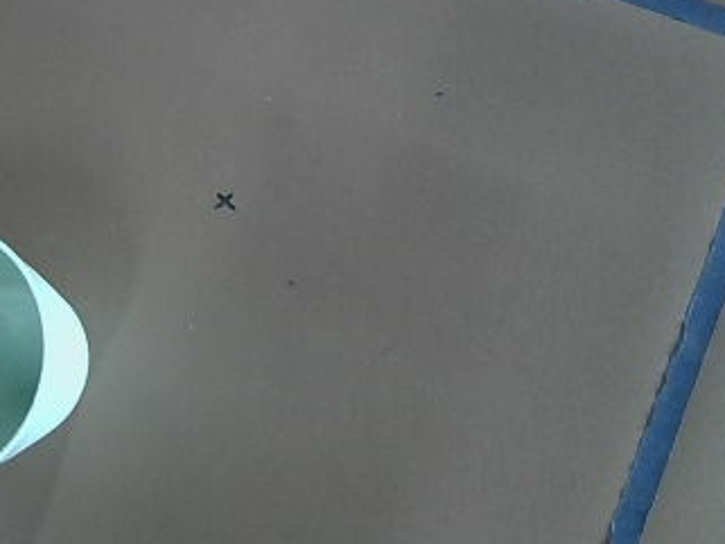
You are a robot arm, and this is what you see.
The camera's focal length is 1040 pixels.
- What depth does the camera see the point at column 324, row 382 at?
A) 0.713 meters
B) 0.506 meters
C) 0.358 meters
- C) 0.358 meters
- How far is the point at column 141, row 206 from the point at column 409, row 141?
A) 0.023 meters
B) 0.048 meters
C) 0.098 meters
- C) 0.098 meters
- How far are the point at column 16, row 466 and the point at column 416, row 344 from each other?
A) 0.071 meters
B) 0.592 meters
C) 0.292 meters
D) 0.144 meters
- D) 0.144 meters
